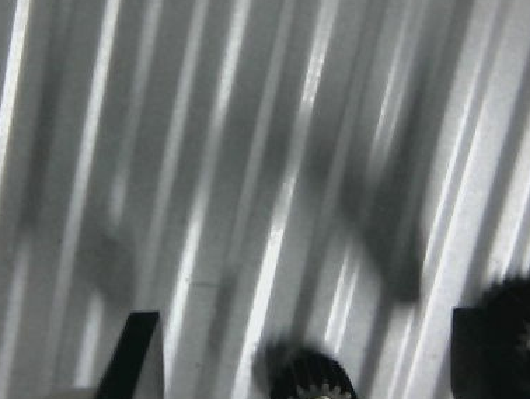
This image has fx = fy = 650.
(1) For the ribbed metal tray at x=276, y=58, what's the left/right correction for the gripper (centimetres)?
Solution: Left 0.7 cm
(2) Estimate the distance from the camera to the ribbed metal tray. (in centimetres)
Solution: ~15.5 cm
